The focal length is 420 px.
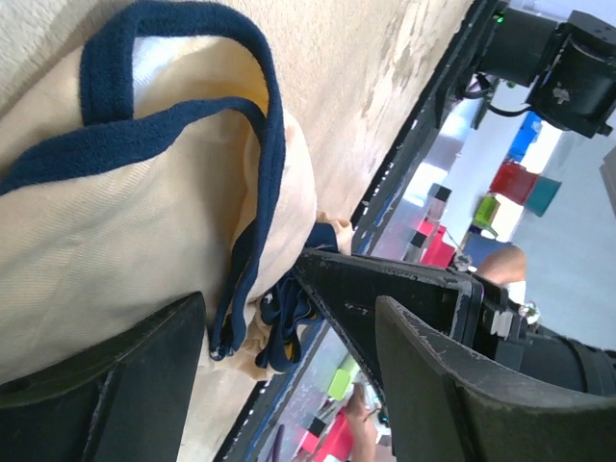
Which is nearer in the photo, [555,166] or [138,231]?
[138,231]

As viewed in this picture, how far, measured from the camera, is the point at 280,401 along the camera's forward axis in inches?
15.08

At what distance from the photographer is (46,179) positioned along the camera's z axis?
0.073m

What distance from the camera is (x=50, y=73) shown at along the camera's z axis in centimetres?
7.0

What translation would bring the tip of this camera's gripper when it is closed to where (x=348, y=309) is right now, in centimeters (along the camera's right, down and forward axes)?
(2.6, 1.1, 4.6)

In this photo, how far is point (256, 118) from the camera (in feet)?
0.370

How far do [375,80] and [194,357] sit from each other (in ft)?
0.563

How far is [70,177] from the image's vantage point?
7.6 cm

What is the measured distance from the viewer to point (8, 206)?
7.2cm

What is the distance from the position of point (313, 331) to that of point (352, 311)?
0.604 feet

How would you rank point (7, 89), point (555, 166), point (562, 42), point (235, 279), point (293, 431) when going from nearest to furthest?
point (7, 89) → point (235, 279) → point (562, 42) → point (293, 431) → point (555, 166)

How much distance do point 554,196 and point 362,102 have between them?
284.9cm

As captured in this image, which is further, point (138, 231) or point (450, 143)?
point (450, 143)

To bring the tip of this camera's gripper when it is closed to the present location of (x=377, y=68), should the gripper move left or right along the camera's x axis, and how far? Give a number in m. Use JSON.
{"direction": "right", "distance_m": 0.044}

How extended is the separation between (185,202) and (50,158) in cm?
4.9

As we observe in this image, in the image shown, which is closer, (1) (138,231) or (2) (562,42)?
(1) (138,231)

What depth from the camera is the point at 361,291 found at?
19.2 cm

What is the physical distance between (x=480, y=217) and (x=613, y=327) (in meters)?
1.023

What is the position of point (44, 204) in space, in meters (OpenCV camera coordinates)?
(-0.049, -0.005, 0.076)

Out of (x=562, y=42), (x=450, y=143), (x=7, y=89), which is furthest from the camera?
(x=450, y=143)

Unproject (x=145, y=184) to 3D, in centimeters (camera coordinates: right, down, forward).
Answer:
(-3.8, -1.1, 9.8)

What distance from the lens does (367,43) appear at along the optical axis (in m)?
0.192

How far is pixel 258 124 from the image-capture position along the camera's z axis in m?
0.114

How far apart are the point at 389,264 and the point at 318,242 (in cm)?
3.6

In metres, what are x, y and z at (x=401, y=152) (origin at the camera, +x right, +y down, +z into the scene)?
(0.085, -0.071, 0.377)

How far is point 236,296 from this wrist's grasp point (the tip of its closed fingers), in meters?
0.023

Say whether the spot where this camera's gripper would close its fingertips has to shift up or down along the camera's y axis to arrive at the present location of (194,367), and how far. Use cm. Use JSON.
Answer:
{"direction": "down", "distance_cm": 1.9}
